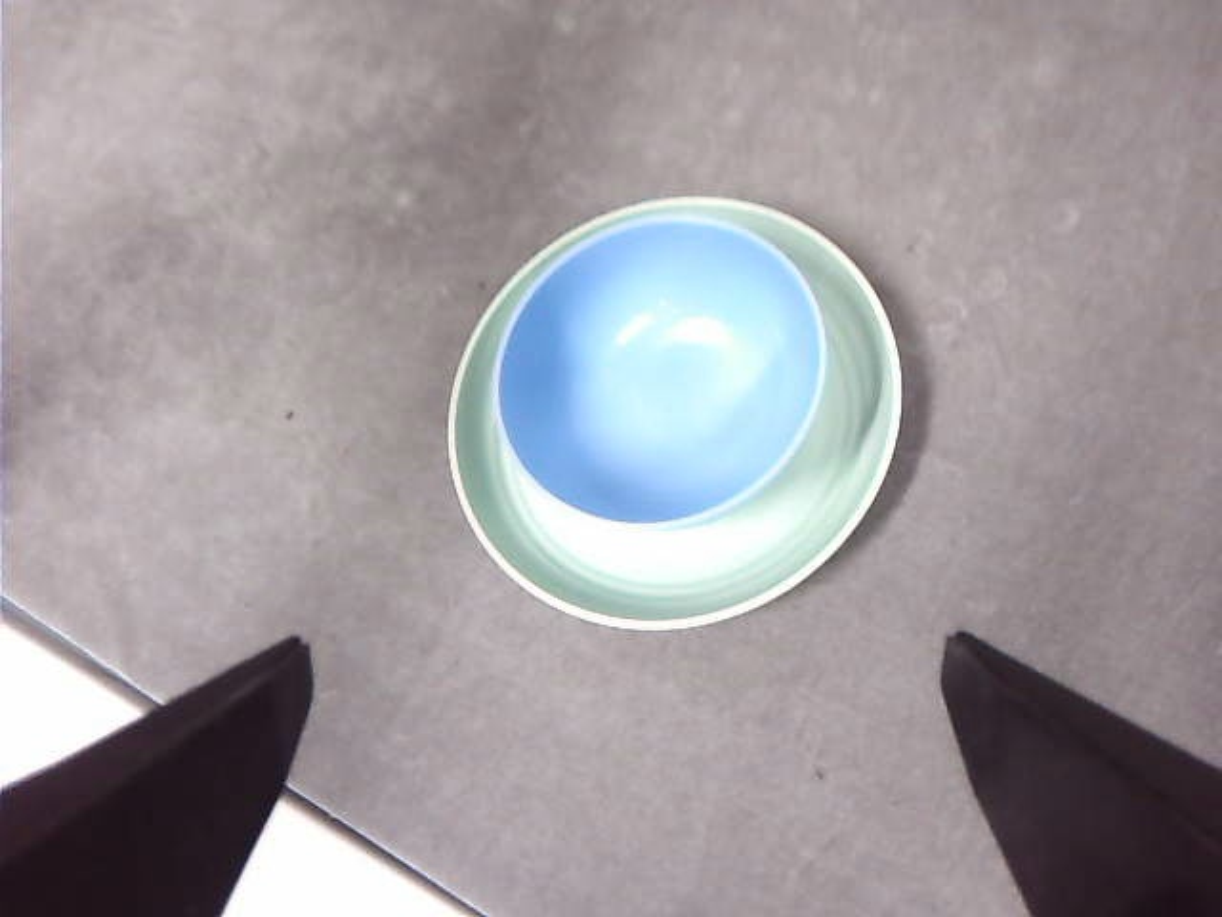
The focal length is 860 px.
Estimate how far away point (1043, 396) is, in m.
0.35
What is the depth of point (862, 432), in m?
0.37
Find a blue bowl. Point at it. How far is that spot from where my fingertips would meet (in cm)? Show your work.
Where the fingertips would meet: pixel (633, 662), depth ~ 12.3 cm
Blue bowl: pixel (663, 369), depth ~ 40.5 cm
Forward = object depth - fingertip depth = 40.5 - 12.3 = 28.2 cm
Right of the fingertips ~ 1.7 cm
Down from the fingertips ~ -7.0 cm
Total distance = sqrt(forward**2 + right**2 + down**2) = sqrt(28.2**2 + 1.7**2 + (-7.0)**2) = 29.1 cm
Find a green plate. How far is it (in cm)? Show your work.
Pixel: (631, 575)
Edge pixels: (449, 414), (900, 414)
Size in the image = 900 - 449 = 451 px
Actual size ~ 19.9 cm
Depth = focal length * actual size / size in the image = 860 * 19.9 / 451 = 37.9 cm
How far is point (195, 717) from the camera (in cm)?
9.7
